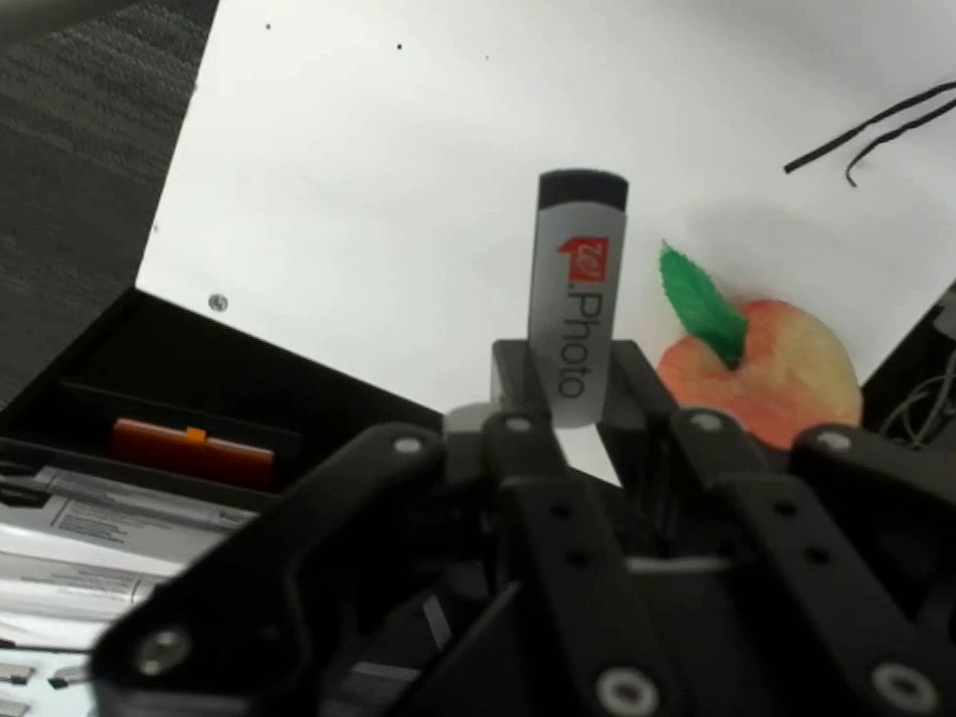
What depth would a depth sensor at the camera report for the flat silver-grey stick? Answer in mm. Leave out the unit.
159
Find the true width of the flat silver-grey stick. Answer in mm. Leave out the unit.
18
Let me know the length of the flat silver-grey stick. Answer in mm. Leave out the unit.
56
